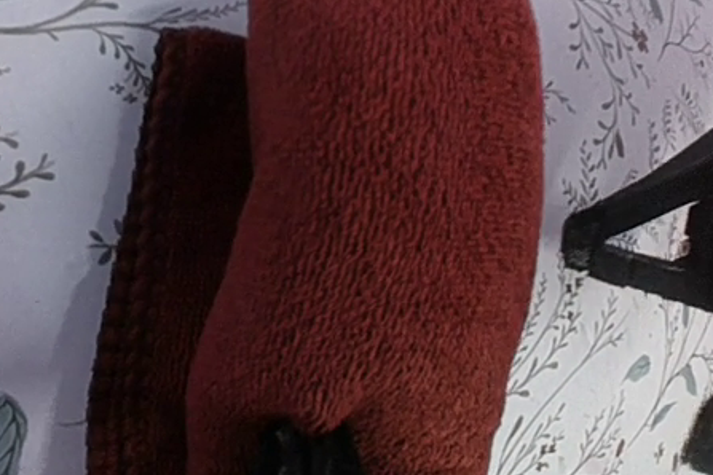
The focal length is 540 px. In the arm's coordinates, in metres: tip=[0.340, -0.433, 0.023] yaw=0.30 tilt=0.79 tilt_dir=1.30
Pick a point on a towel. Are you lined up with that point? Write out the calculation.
Towel: pixel (361, 302)
Going straight down, the gripper lands at: (306, 442)
Offset right in the picture ≈ -0.003 m
Offset up in the picture ≈ 0.028 m
Picture right, in the arm's axes = (cos(yaw), sin(yaw)) = (cos(0.30), sin(0.30)) = (0.955, 0.296)
Picture up, in the arm's axes = (-sin(yaw), cos(yaw)) = (-0.296, 0.955)
Move = offset right · picture right + offset up · picture up = -0.003 · (0.955, 0.296) + 0.028 · (-0.296, 0.955) = (-0.011, 0.026) m
Target = tip + move = (0.340, -0.433) + (-0.011, 0.026) = (0.329, -0.407) m
Distance to move = √((-0.011)² + 0.026²) = 0.028 m
Lined up (within 0.02 m)? 0.028 ≥ 0.02, so no
